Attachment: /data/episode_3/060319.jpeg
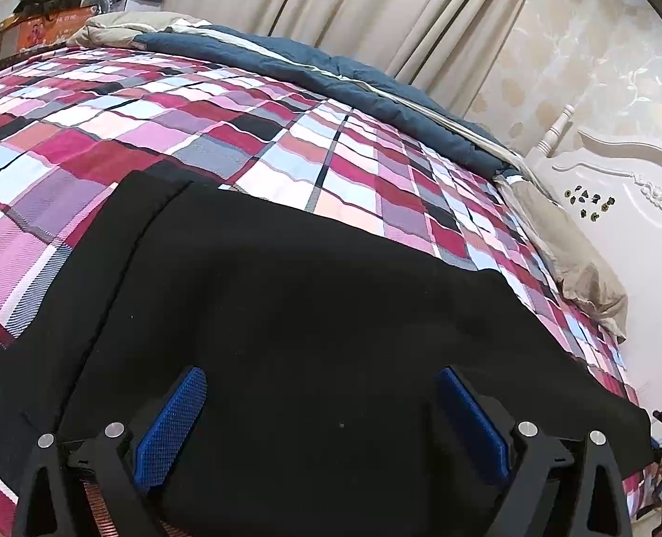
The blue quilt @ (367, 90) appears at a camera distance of 0.705m.
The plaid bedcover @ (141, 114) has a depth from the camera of 0.244m.
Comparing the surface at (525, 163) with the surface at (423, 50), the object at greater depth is the surface at (423, 50).
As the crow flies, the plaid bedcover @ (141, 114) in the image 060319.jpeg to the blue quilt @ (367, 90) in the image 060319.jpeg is 0.647m.
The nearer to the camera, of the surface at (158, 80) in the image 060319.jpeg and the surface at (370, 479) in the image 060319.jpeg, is the surface at (370, 479) in the image 060319.jpeg.
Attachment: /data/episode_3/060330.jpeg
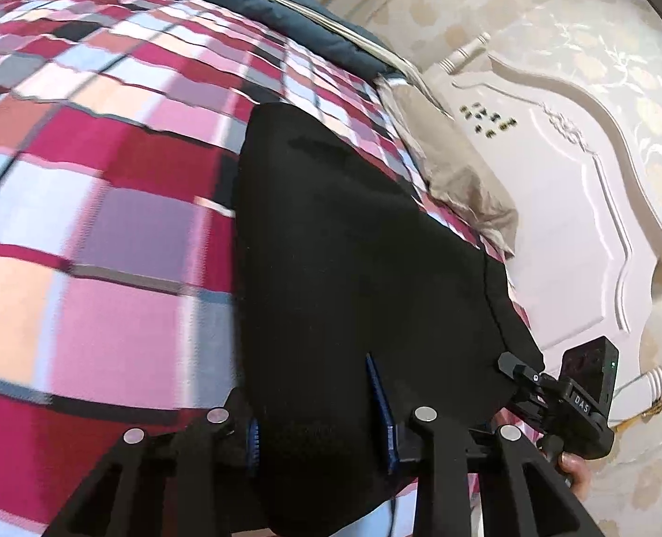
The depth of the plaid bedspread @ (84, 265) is 0.099m.
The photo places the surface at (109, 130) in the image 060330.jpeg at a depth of 0.138m.
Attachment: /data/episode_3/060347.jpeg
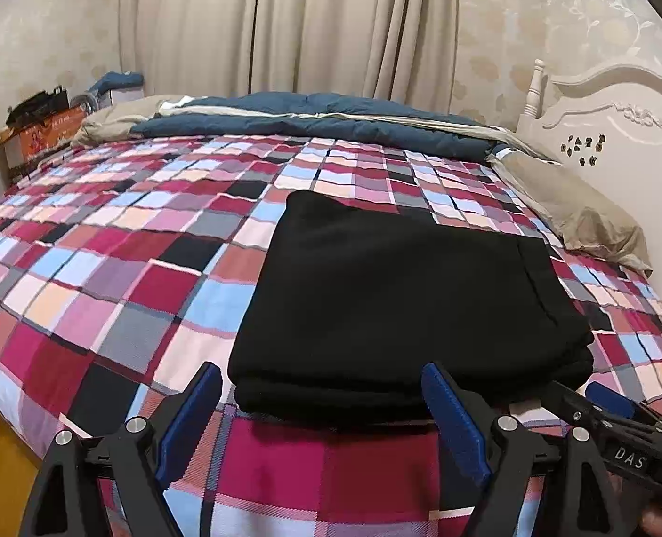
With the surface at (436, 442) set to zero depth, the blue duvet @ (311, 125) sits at 0.631m.
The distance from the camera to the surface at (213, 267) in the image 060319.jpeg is 0.123m.
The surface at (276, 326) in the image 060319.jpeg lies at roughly 0.126m from the camera.
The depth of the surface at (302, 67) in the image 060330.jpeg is 0.482m.
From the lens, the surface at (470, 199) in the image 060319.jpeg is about 0.567m away.
